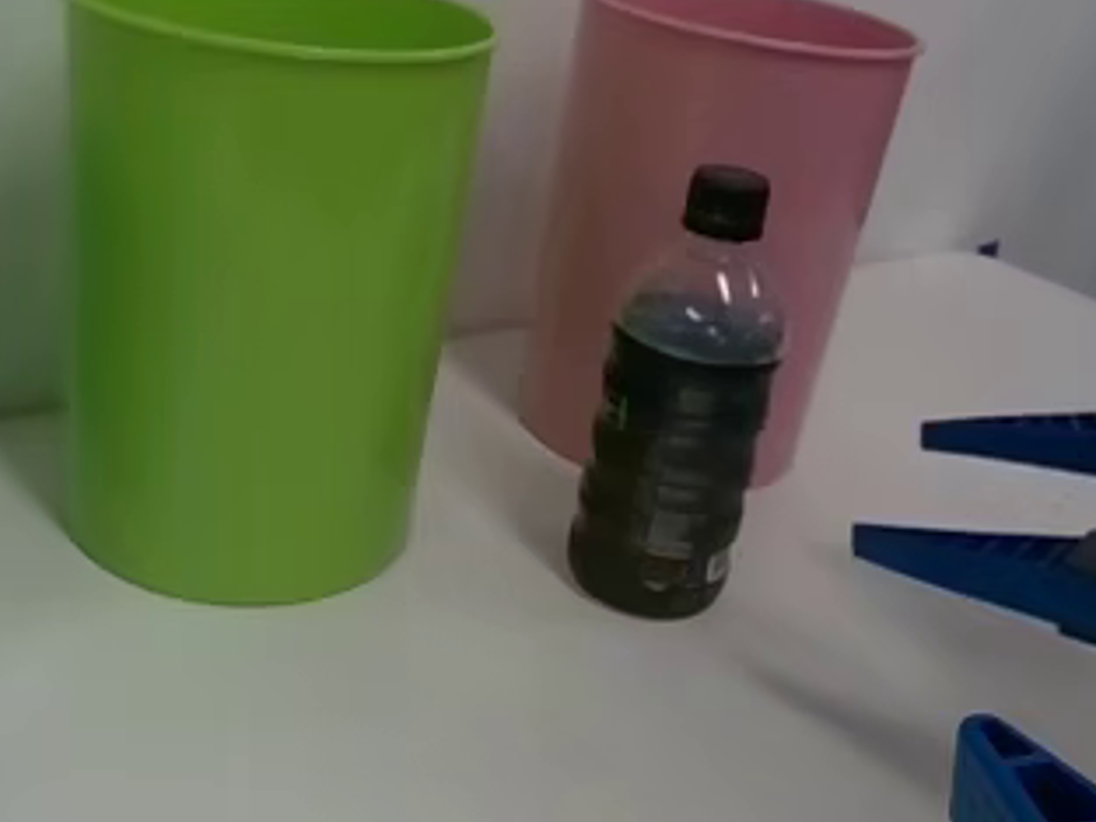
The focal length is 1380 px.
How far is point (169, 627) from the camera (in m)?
0.493
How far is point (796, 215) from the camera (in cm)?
58.2
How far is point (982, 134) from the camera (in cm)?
101.7
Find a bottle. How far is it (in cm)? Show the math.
Pixel: (677, 397)
Edge pixels: (605, 372), (768, 412)
Apparent span = √((768 − 605)² + (412 − 372)²) = 168 px
Physical span ≈ 6.1 cm
Depth = focal length × physical span ÷ apparent span = 1380 × 6.1 ÷ 168 = 50.1 cm
